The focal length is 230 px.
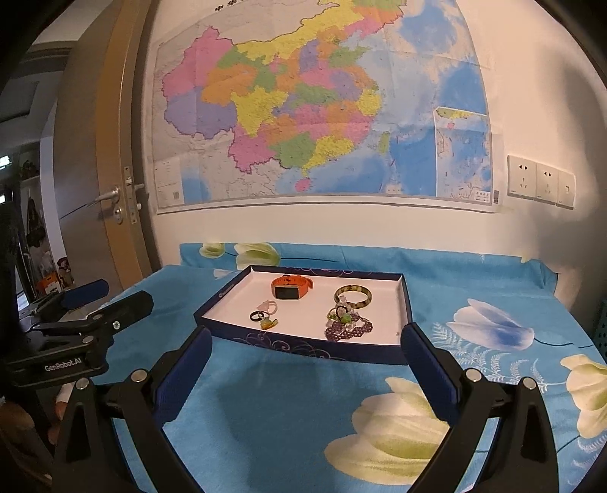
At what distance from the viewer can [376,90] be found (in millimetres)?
350

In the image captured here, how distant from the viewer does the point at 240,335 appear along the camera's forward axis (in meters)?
0.29

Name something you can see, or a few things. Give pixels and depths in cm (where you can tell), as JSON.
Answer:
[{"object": "green-yellow pendant", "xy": [269, 323], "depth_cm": 32.7}, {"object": "purple bead bracelet", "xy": [348, 329]}, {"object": "orange smartwatch", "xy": [291, 287], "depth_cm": 38.2}, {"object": "green-brown bangle", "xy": [353, 295]}, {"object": "shallow dark blue tray", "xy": [303, 346], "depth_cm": 26.2}]

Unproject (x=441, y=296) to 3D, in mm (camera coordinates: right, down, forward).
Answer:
(238, 60, 352)

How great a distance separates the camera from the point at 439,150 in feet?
1.19

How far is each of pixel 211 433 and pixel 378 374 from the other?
0.19 meters

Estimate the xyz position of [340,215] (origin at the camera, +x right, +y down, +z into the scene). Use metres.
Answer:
(0.076, -0.098, 0.478)

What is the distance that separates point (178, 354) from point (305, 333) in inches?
9.70

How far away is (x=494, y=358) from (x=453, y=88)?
1.596 feet

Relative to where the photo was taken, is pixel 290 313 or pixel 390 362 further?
pixel 290 313

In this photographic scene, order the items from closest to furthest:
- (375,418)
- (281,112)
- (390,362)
(375,418) < (390,362) < (281,112)

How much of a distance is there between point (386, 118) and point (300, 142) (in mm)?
186

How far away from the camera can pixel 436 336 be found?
0.27 meters

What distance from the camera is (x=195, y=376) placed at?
83mm

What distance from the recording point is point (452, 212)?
15.75 inches

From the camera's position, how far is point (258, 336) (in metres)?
0.28

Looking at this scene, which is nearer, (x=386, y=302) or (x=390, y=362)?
(x=390, y=362)

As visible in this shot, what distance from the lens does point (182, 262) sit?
24.71 inches
